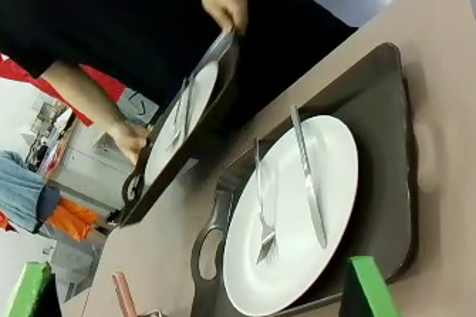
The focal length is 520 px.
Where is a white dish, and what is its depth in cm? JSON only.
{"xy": [264, 287], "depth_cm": 57.8}
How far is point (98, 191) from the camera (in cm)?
472.6
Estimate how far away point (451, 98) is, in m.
0.468
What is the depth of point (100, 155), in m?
4.640
